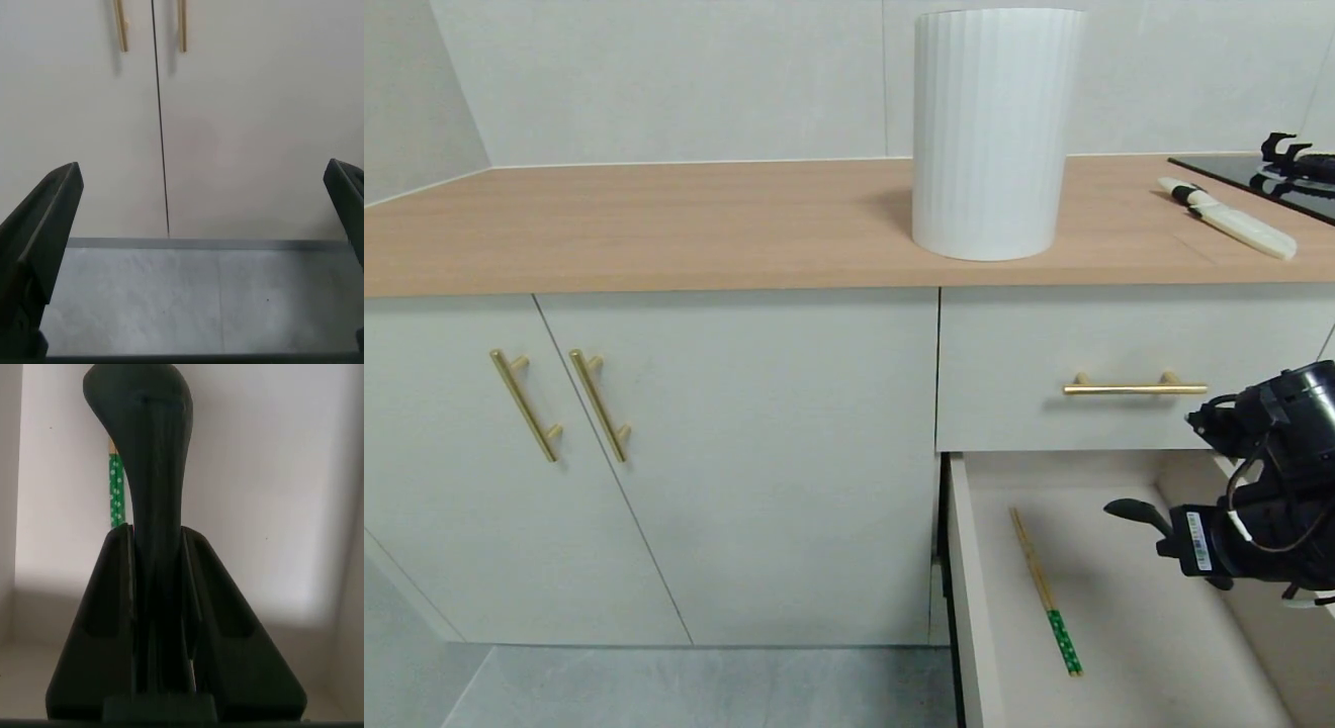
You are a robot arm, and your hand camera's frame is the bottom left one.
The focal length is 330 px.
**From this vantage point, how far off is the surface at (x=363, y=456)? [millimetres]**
Roughly 309 millimetres from the viewpoint.

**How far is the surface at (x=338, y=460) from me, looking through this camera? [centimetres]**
I'd say 32.3 centimetres.

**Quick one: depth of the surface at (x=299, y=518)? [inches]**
The surface at (x=299, y=518) sits about 13.0 inches away.

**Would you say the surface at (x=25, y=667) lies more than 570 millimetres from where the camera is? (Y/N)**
N

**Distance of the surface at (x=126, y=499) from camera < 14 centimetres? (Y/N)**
N

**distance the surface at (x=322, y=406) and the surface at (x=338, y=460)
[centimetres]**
Approximately 5.2 centimetres.

